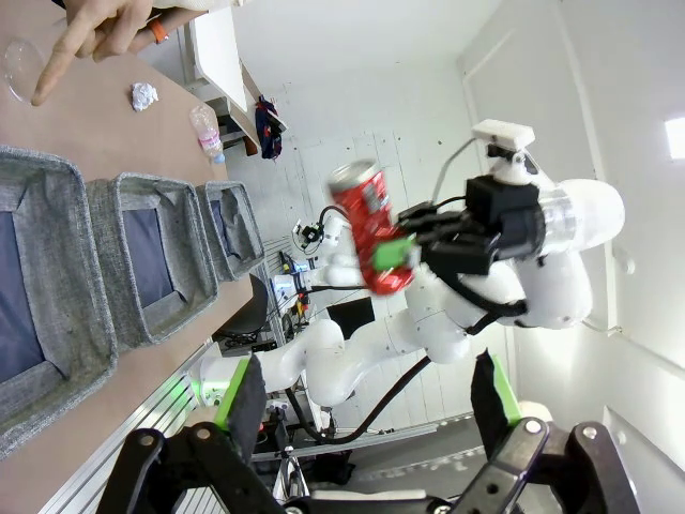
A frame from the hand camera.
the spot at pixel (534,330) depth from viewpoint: 3.029 m
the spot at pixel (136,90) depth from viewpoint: 0.581 m
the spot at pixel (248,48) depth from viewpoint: 2.677 m
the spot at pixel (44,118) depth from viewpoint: 0.357 m
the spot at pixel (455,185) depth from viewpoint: 3.490 m
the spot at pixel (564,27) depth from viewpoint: 1.679 m
